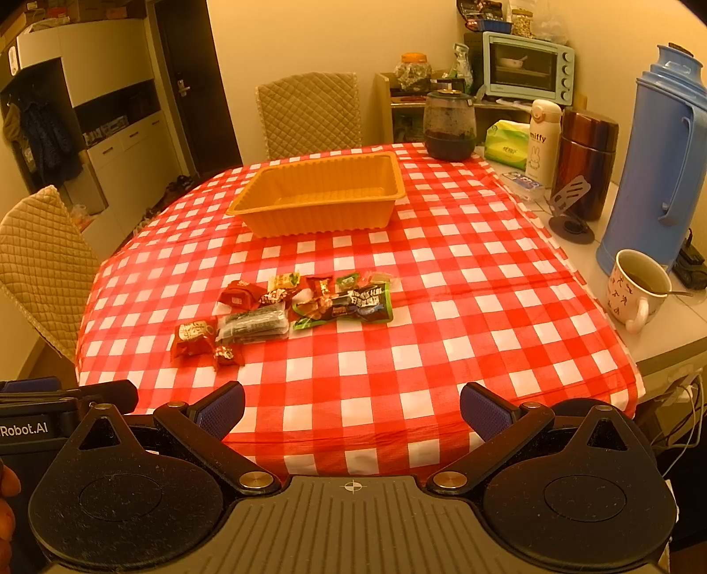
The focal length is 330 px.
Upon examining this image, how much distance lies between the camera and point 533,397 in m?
0.27

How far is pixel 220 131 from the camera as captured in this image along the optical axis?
2.79 m

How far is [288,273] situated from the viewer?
0.45 metres

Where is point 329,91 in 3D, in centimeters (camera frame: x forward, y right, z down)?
(116.6, -9.5, -88.8)

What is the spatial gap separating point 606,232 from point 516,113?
3.389 ft

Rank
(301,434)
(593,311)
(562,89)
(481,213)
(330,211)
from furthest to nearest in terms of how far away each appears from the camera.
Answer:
(562,89), (481,213), (330,211), (593,311), (301,434)

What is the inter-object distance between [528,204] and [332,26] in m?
1.30

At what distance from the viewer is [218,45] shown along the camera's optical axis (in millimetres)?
1119

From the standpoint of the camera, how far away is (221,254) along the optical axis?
0.51m

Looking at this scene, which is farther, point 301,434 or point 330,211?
point 330,211

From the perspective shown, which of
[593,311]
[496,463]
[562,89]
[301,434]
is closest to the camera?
[496,463]

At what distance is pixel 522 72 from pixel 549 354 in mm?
1350

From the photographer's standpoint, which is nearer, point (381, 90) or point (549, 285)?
point (549, 285)

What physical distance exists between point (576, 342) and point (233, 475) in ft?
1.22

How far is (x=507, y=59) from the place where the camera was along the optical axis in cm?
96.9

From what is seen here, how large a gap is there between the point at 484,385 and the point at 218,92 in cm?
338.2

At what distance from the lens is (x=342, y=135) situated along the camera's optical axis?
128.5 centimetres

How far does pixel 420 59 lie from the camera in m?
1.11

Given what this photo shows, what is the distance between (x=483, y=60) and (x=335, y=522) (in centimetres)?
147.7

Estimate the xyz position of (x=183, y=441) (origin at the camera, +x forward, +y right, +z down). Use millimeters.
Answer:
(68, -41, 33)

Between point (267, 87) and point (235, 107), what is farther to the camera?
point (235, 107)

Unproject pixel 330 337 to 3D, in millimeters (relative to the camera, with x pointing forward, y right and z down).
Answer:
(356, -24, 35)

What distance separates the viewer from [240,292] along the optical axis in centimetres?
39.5
